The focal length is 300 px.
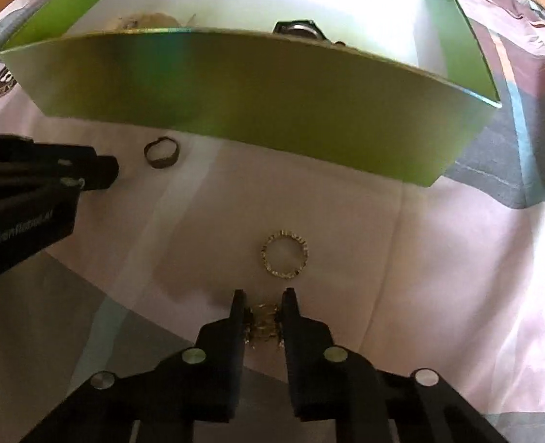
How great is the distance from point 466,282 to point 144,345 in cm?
16.2

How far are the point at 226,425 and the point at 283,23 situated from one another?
0.22 m

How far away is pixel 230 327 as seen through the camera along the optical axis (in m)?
0.09

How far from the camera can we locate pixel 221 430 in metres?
0.11

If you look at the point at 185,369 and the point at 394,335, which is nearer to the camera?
the point at 185,369

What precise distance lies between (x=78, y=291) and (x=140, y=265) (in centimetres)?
3.9

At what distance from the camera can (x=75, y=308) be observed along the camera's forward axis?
0.12 meters

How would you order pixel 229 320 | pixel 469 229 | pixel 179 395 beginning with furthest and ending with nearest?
1. pixel 469 229
2. pixel 229 320
3. pixel 179 395

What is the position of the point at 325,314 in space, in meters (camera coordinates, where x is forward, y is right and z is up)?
(0.127, 0.024, -0.041)

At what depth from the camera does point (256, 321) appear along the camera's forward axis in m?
0.12

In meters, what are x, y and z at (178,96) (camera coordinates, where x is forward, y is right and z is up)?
(0.132, -0.046, 0.061)

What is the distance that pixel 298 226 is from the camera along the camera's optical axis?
0.464 ft

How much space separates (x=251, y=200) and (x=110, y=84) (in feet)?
0.33

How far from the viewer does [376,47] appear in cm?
19.5

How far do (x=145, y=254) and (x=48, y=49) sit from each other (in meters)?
0.12

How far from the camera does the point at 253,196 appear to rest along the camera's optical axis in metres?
0.15

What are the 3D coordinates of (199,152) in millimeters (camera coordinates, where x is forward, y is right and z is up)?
(156, -40, 38)

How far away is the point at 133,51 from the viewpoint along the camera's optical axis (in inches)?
4.14

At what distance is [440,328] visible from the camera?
0.12m

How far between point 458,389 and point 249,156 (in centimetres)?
16.3

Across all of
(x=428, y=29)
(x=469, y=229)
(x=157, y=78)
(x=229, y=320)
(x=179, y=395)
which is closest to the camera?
(x=179, y=395)

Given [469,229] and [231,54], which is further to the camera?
[469,229]

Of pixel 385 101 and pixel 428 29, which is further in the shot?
pixel 428 29
